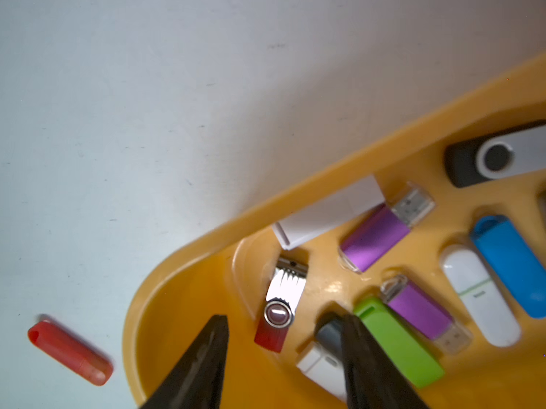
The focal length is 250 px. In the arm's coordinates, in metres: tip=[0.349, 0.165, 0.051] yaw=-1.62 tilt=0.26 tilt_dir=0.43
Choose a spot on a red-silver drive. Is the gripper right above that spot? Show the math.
Red-silver drive: at (282, 305)
Spot straight below the gripper: (286, 276)
Error right in the picture ≈ -0.002 m
Error up in the picture ≈ -0.016 m
Picture right, in the arm's axes = (cos(yaw), sin(yaw)) = (cos(-1.62), sin(-1.62)) = (-0.049, -0.999)
Picture up, in the arm's axes = (-sin(yaw), cos(yaw)) = (0.999, -0.049)
Move = error right × picture right + error up × picture up = -0.002 × (-0.049, -0.999) + (-0.016) × (0.999, -0.049) = (-0.016, 0.003) m
New position = tip + move = (0.349, 0.165) + (-0.016, 0.003) = (0.333, 0.168) m
Length of the move = √((-0.016)² + 0.003²) = 0.016 m
Lined up (within 0.02 m)? 0.016 < 0.02, so yes
